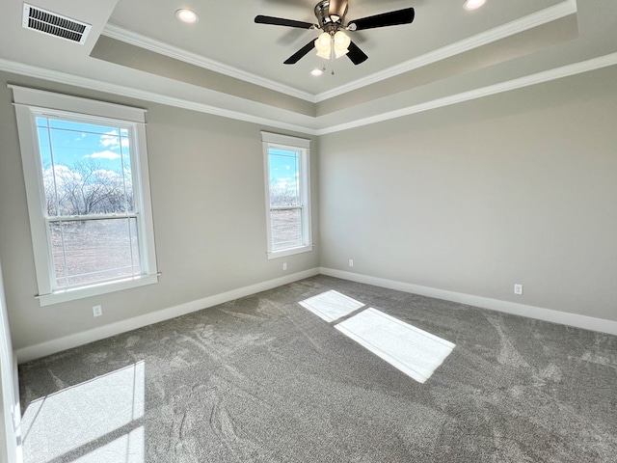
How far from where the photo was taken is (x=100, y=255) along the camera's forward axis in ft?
9.99

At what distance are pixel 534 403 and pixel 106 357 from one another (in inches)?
141

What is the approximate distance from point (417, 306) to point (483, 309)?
782 mm

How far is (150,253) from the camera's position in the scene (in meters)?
3.32

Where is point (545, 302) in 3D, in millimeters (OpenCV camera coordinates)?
(2684, 804, 3186)

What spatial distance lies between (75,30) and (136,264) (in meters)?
2.26

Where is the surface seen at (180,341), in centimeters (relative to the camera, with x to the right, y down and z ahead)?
(-134, 116, 295)

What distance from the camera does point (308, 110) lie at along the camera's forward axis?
4.24 m

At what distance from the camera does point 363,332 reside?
308 centimetres

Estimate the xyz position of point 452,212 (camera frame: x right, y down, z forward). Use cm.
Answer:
(194, -25, 378)

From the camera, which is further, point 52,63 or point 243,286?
point 243,286

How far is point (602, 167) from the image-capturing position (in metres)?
2.79

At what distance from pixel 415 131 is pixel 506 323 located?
8.80 feet

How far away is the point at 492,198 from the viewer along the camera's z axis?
345 cm

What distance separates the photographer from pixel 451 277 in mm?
3861

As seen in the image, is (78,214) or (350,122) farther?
(350,122)

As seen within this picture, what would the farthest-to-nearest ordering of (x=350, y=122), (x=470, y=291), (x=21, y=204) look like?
(x=350, y=122) > (x=470, y=291) > (x=21, y=204)

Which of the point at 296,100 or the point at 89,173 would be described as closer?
the point at 89,173

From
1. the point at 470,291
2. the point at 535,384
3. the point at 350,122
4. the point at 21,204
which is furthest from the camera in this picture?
the point at 350,122

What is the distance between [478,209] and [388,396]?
2.63 metres

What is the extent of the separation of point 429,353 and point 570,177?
2371 mm

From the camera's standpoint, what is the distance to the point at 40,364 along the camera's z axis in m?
2.57

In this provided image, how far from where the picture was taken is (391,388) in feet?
7.10
